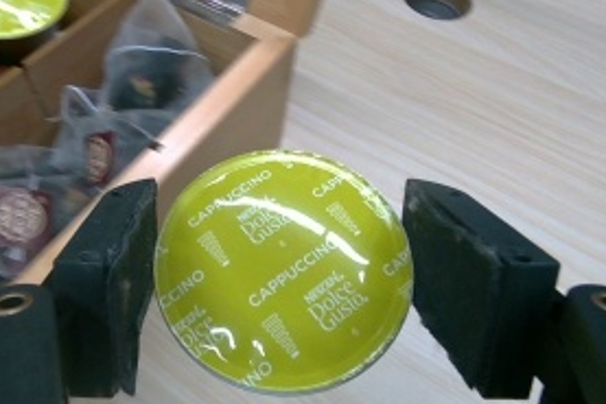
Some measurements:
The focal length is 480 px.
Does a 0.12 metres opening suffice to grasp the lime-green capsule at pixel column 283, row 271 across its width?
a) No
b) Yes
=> b)
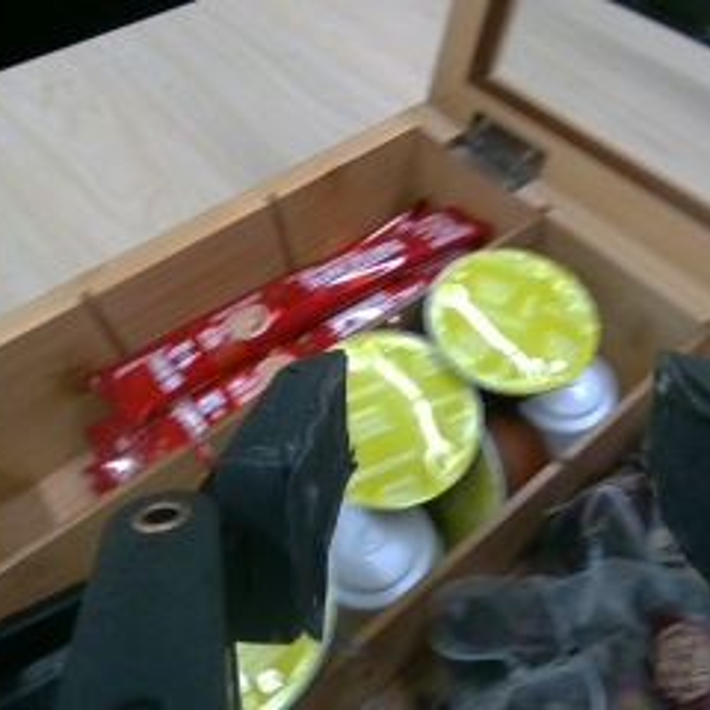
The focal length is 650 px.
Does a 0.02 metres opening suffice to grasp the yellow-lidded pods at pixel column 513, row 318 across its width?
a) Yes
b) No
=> b)
